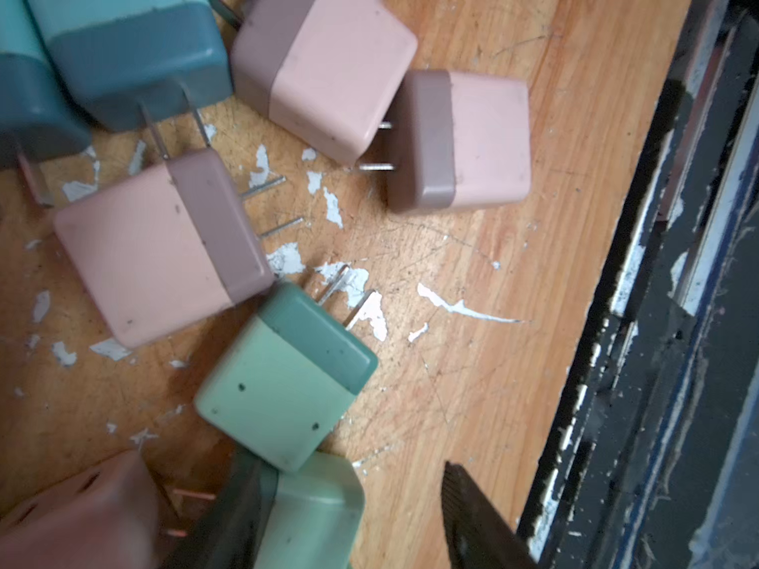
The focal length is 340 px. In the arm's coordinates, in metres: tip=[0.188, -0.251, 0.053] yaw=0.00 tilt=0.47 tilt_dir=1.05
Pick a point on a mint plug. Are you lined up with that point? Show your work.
Mint plug: at (309, 524)
Where the gripper would land: (323, 420)
Gap right in the picture: about -0.009 m
Gap up in the picture: about -0.020 m
Picture right, in the arm's axes = (cos(yaw), sin(yaw)) = (cos(0.00), sin(0.00)) = (1.000, 0.000)
Picture up, in the arm's axes = (-sin(yaw), cos(yaw)) = (0.000, 1.000)
Move = gap right * picture right + gap up * picture up = -0.009 * (1.000, 0.000) + (-0.020) * (0.000, 1.000) = (-0.009, -0.020) m
Target = tip + move = (0.188, -0.251) + (-0.009, -0.020) = (0.179, -0.271) m
Distance to move = sqrt((-0.009)^2 + (-0.020)^2) = 0.022 m
Lined up (within 0.02 m)? 0.022 >= 0.02, so no
